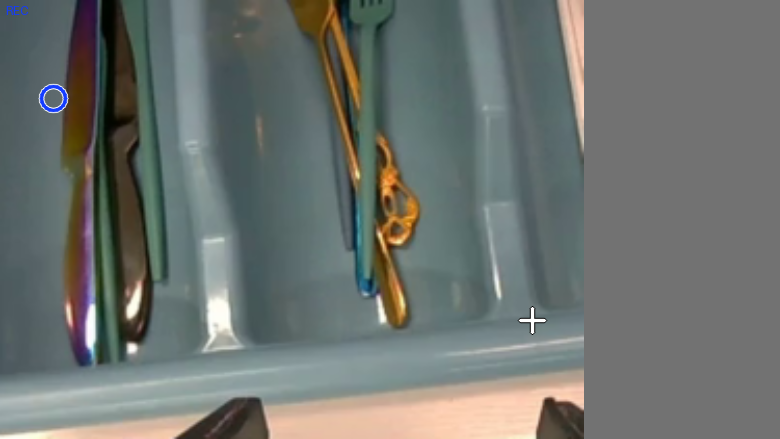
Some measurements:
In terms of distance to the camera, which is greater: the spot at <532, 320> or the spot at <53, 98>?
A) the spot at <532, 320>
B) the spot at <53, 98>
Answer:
B
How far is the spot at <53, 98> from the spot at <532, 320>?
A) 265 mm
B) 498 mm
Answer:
A
